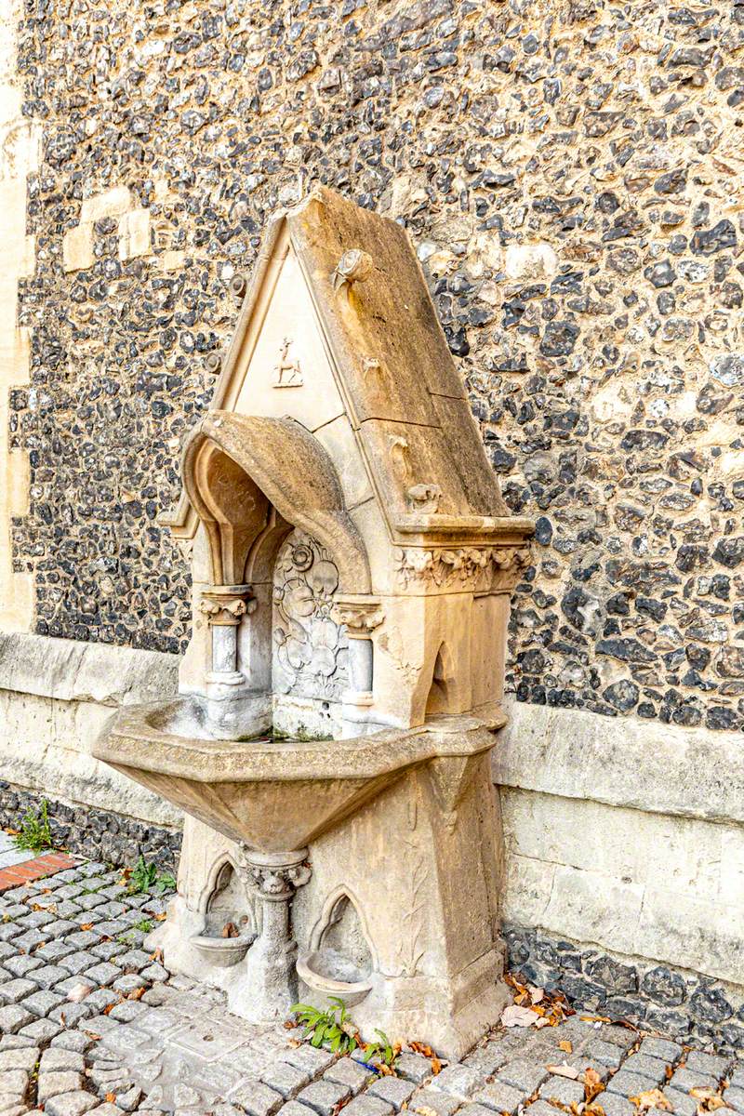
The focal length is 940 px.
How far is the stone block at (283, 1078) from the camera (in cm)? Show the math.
Edges: (271, 1065), (301, 1089)
Physical size ~ 13.3 cm
Size in pixels = sqrt((301 - 271)**2 + (1089 - 1065)**2) = 38 px
Distance from the camera = focal length * physical size / size in pixels = 940 * 13.3 / 38 = 329.0 cm
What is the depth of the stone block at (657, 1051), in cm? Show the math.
Edges: (641, 1042), (680, 1056)
Physical size ~ 14.9 cm
Size in pixels = sqrt((680 - 641)**2 + (1056 - 1042)**2) = 41 px
Distance from the camera = focal length * physical size / size in pixels = 940 * 14.9 / 41 = 341.6 cm
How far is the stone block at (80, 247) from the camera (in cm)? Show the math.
Edges: (79, 223), (82, 269)
Physical size ~ 27.2 cm
Size in pixels = sqrt((82 - 79)**2 + (269 - 223)**2) = 46 px
Distance from the camera = focal length * physical size / size in pixels = 940 * 27.2 / 46 = 555.8 cm
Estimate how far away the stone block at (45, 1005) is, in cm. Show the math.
Edges: (21, 1004), (63, 999)
Physical size ~ 16.7 cm
Size in pixels = sqrt((63 - 21)**2 + (1004 - 999)**2) = 42 px
Distance from the camera = focal length * physical size / size in pixels = 940 * 16.7 / 42 = 373.8 cm
